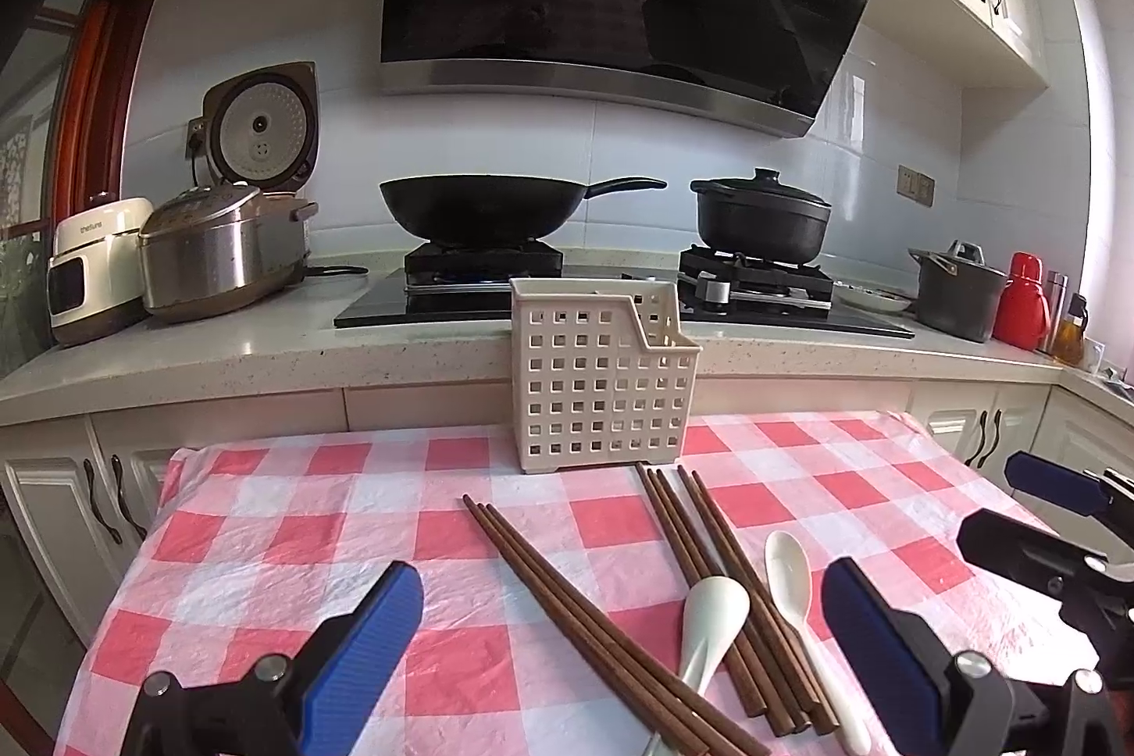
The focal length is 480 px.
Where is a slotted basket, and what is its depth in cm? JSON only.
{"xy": [605, 365], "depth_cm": 35.4}
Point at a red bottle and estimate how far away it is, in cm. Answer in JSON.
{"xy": [1021, 323], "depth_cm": 84.5}
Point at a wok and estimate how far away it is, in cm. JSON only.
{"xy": [458, 210], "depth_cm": 52.5}
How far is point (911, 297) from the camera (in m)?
1.116
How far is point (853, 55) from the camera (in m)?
0.904
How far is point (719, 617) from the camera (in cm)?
23.4
